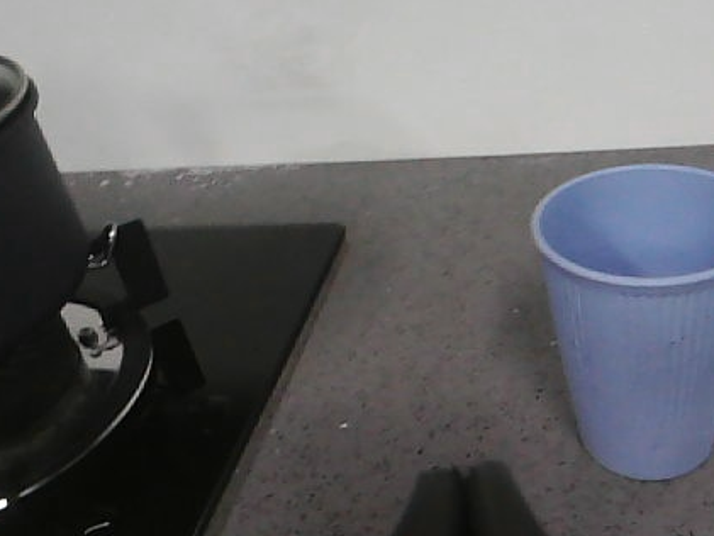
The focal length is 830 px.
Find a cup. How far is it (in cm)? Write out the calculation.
Pixel: (653, 248)
Endpoints: (591, 452), (668, 166)
Span in the image = sqrt((668 - 591)^2 + (452 - 166)^2) = 296 px
Actual span: about 11.7 cm
Depth = focal length * actual span / span in the image = 830 * 11.7 / 296 = 32.8 cm
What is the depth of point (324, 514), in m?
0.337
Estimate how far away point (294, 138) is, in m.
0.595
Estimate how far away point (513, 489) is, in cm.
10.4
